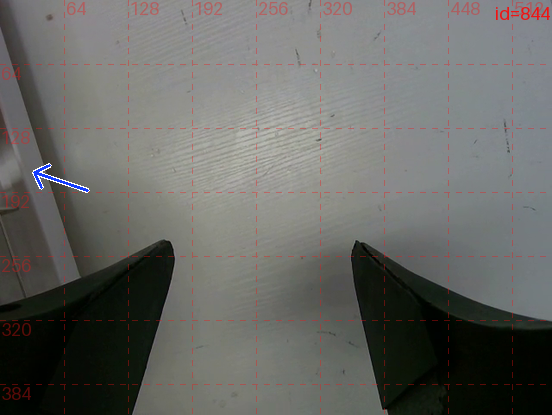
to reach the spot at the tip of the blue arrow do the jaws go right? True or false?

False

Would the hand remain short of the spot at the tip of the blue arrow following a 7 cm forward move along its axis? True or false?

True

